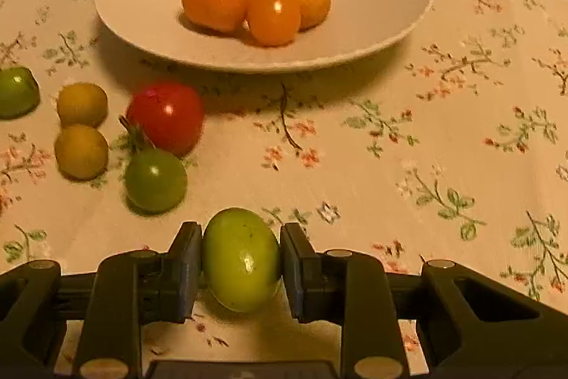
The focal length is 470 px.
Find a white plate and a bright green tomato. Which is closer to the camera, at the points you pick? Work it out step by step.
White plate: pixel (144, 2), depth ≈ 28.9 cm
Bright green tomato: pixel (241, 259), depth ≈ 13.2 cm
Compare the depths: 13.2 < 28.9
Closer: bright green tomato
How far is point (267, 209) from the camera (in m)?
0.201
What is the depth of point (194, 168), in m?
0.218
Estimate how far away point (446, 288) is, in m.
0.076
